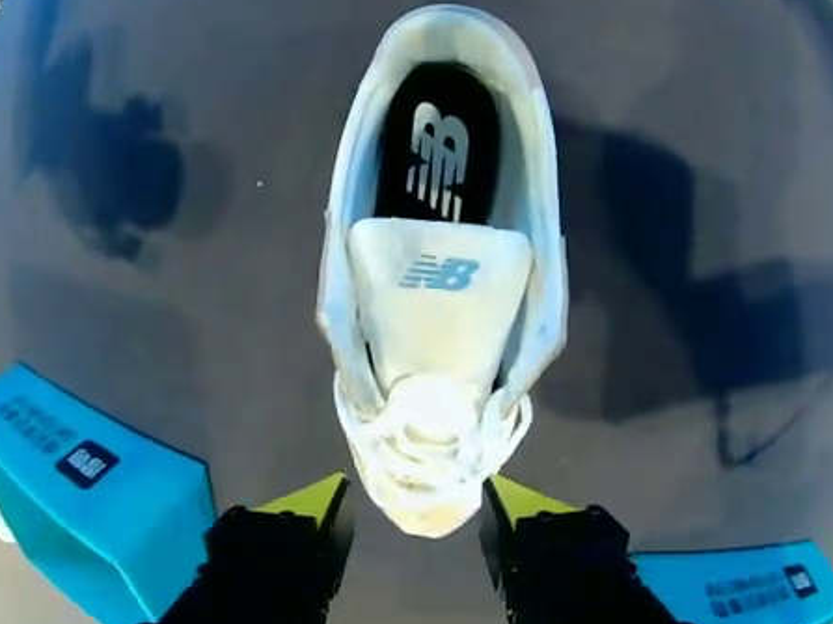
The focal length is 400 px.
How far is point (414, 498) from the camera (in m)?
0.200
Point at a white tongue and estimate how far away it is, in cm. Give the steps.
Pixel: (440, 285)
Endpoints: (356, 300), (515, 315)
Apparent size = sqrt((515 - 356)**2 + (315 - 300)**2) = 160 px
Physical size ~ 5.9 cm
Depth = focal length * physical size / apparent size = 400 * 5.9 / 160 = 14.8 cm
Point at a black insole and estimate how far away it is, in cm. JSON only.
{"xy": [440, 140], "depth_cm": 17.4}
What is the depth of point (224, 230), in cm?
24.4
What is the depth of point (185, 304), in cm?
26.6
